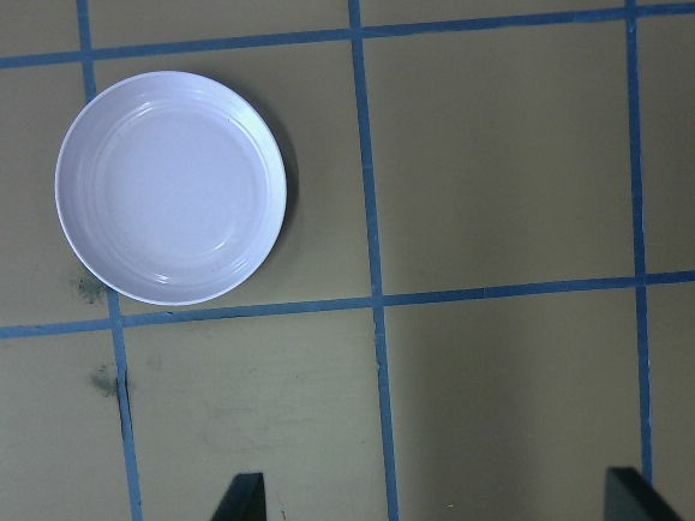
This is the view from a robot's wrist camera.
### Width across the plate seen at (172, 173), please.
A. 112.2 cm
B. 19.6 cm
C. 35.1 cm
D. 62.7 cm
B

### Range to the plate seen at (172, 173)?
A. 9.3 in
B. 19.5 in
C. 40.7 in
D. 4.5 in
B

